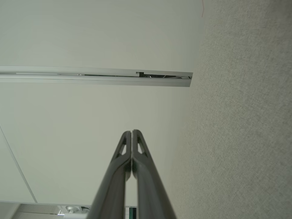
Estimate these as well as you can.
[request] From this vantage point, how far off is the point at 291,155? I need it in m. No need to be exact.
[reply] 0.14
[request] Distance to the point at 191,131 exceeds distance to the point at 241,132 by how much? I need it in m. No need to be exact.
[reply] 0.15
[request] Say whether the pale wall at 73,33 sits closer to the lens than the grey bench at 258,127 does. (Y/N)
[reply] N.
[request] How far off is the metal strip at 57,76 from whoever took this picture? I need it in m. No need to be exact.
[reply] 0.55
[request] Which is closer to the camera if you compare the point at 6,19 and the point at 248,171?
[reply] point at 248,171
